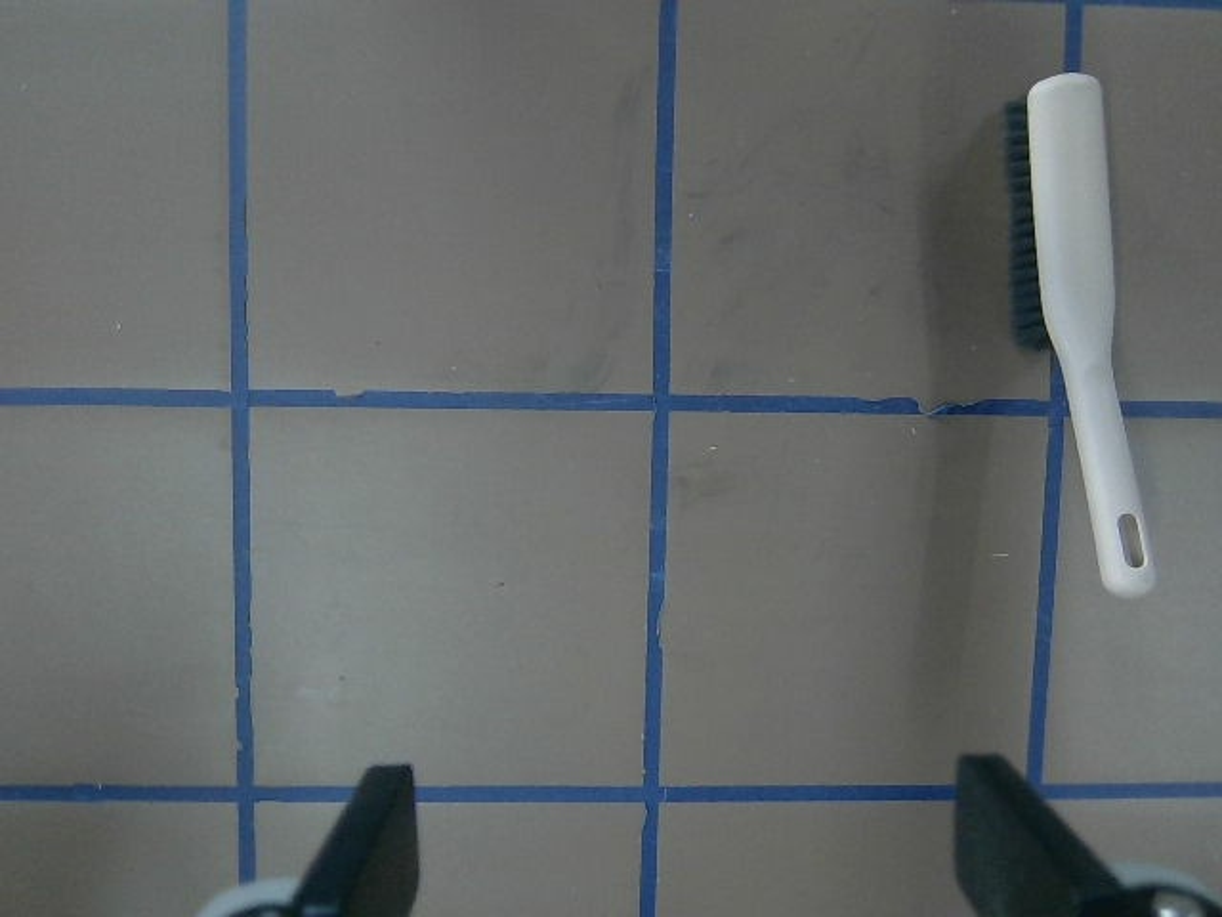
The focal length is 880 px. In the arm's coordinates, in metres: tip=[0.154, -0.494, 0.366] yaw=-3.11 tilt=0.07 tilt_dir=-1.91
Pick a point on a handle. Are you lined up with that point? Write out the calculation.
Handle: pixel (1117, 520)
Where the gripper would land: (621, 540)
Error right in the picture ≈ 0.255 m
Error up in the picture ≈ 0.015 m
Picture right, in the arm's axes = (cos(yaw), sin(yaw)) = (cos(-3.11), sin(-3.11)) = (-1.000, -0.032)
Picture up, in the arm's axes = (-sin(yaw), cos(yaw)) = (0.032, -1.000)
Move = error right × picture right + error up × picture up = 0.255 × (-1.000, -0.032) + 0.015 × (0.032, -1.000) = (-0.255, -0.023) m
Target = tip + move = (0.154, -0.494) + (-0.255, -0.023) = (-0.101, -0.517) m
Length of the move = √((-0.255)² + (-0.023)²) = 0.256 m
Lined up (within 0.02 m)? 0.256 ≥ 0.02, so no
